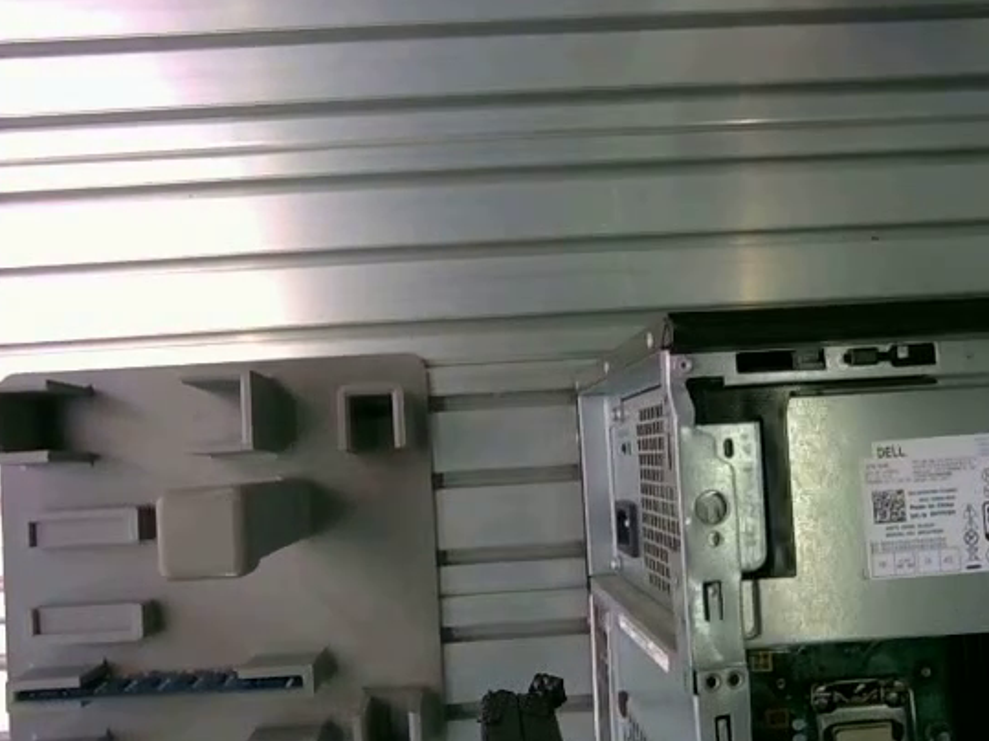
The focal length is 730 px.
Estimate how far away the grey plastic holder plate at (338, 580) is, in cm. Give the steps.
Physical span ≈ 21.7 cm
Edges: (5, 584), (434, 561)
Span in the image = √((434 − 5)² + (584 − 561)²) = 430 px
Distance from the camera = focal length × physical span ÷ span in the image = 730 × 21.7 ÷ 430 = 36.8 cm
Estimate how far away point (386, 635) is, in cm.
36.7
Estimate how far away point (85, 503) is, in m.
0.365
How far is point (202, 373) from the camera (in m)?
0.331
